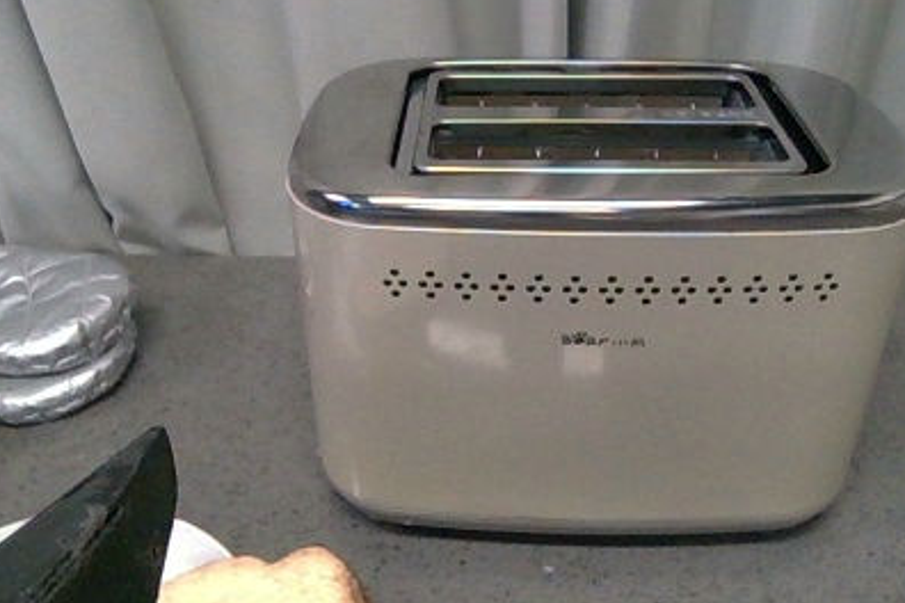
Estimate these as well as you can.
Operator: To set a sponge in the same half of the image as the toaster, should the robot put it in the right or left half?
Robot: Right
Operator: Which half of the photo would a careless crop have to discard to lose the toaster, right or left?
Robot: Right
